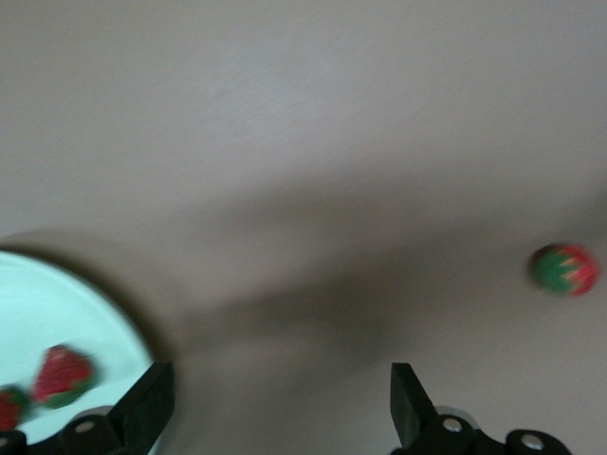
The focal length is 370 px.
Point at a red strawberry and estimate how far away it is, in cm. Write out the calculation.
Pixel: (66, 376)
Opposite edges: (40, 370), (88, 388)
Apparent size = sqrt((88 - 40)^2 + (388 - 370)^2) = 51 px
True size ≈ 3.1 cm
Distance from the camera = focal length * true size / apparent size = 370 * 3.1 / 51 = 22.5 cm
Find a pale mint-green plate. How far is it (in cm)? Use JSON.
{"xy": [49, 307], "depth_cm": 23.8}
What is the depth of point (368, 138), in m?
0.22
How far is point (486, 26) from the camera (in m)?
0.21
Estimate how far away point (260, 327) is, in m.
0.25
